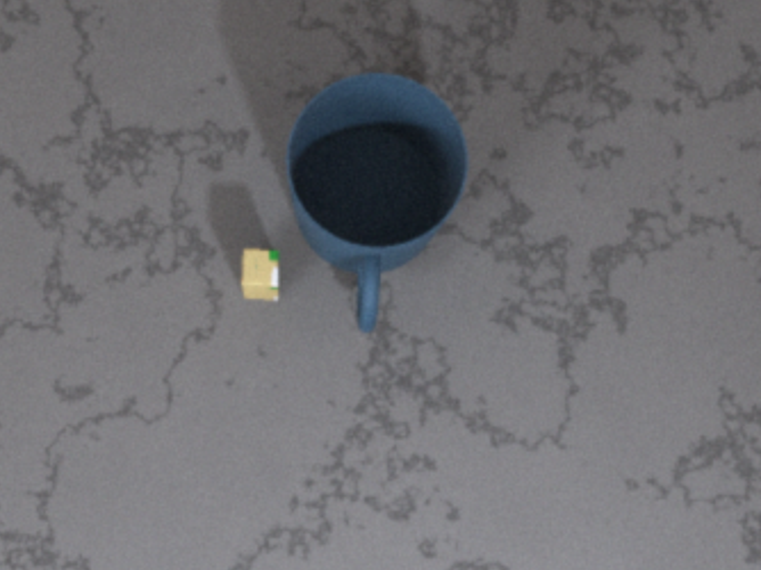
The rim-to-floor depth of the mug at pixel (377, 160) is 9.6 cm.
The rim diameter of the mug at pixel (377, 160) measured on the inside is 9.5 cm.
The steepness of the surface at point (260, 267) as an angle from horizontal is 0 degrees.
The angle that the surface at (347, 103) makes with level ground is 88 degrees.
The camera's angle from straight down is 10 degrees.
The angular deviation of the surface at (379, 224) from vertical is 90 degrees.
